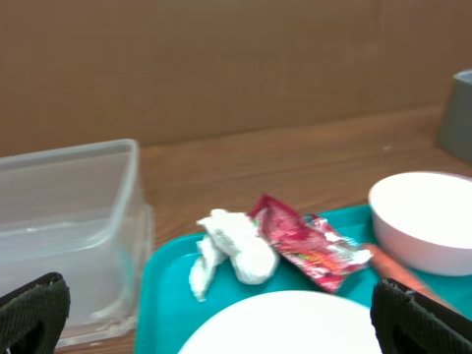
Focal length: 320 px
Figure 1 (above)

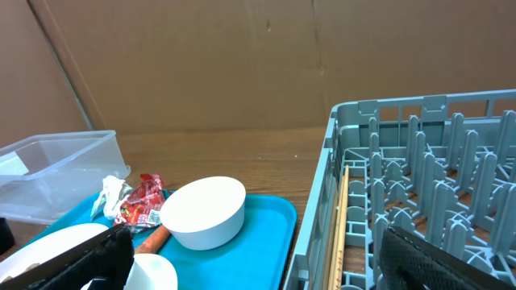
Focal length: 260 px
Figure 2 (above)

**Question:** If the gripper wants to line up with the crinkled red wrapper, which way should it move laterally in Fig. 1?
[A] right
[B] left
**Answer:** A

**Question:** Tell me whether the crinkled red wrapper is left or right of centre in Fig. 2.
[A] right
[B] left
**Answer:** B

